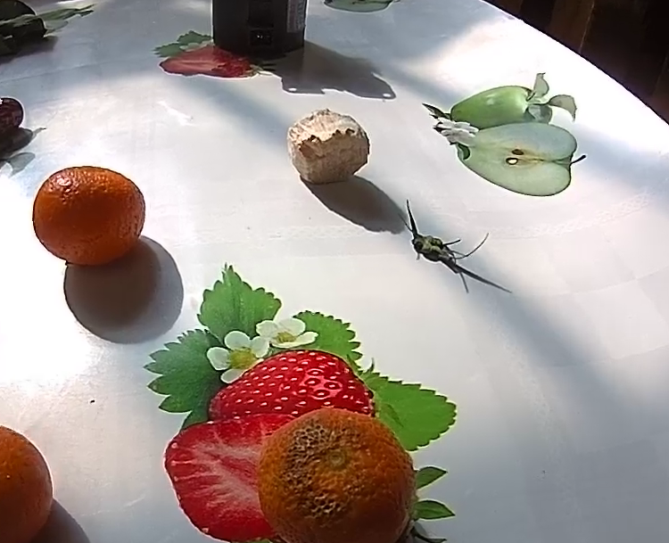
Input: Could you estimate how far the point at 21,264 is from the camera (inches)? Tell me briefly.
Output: About 6.4 in from the camera.
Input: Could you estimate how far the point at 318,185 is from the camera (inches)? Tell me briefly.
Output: About 8.2 in from the camera.
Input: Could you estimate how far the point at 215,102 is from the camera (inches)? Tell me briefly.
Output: About 10.1 in from the camera.
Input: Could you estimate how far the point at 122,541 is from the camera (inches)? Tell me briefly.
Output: About 4.0 in from the camera.
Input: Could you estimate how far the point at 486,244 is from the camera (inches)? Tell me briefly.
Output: About 7.6 in from the camera.
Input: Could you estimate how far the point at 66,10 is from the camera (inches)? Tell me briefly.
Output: About 15.9 in from the camera.
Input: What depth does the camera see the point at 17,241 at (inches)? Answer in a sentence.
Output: The point at 17,241 sits about 6.7 in away.
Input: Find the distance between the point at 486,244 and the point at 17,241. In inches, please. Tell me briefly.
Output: About 6.6 in apart.
